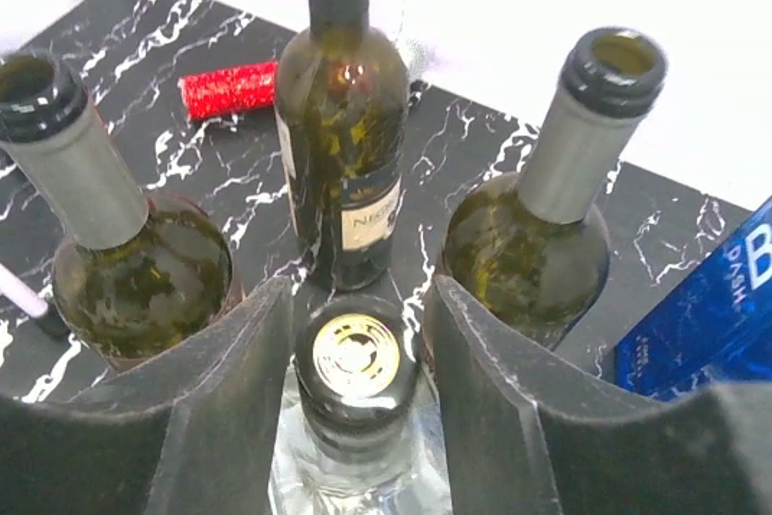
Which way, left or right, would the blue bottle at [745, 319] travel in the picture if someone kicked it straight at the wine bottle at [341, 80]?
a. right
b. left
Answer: b
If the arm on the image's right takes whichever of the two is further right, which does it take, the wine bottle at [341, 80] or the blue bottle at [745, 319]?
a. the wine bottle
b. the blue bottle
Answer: b
